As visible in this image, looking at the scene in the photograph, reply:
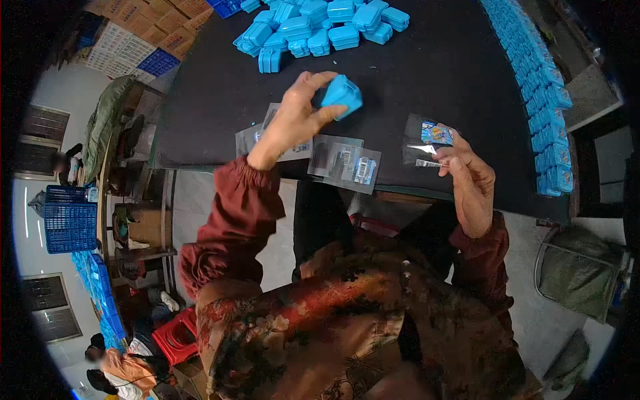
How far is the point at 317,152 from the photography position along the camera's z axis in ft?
1.12

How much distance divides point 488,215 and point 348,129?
0.26 metres

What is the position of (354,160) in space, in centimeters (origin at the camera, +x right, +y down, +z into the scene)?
(4.4, -7.4, 32.8)

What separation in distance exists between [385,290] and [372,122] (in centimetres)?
26.4

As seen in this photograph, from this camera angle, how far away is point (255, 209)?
9.92 inches

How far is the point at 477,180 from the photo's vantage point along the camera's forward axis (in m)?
0.19

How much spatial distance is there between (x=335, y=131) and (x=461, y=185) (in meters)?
0.22

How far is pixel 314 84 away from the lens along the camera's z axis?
0.718 ft

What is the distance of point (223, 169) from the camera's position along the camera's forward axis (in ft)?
0.78

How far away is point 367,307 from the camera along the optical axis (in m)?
0.21

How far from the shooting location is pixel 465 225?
0.23 meters

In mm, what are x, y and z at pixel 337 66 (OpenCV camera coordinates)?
(21, -278, 340)

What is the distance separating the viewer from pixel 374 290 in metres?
0.23

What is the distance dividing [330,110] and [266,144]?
0.302 feet

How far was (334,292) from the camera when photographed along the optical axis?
0.717 ft

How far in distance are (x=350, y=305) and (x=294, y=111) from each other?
0.23 meters

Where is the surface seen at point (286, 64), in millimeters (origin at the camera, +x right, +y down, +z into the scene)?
(-91, -312, 369)
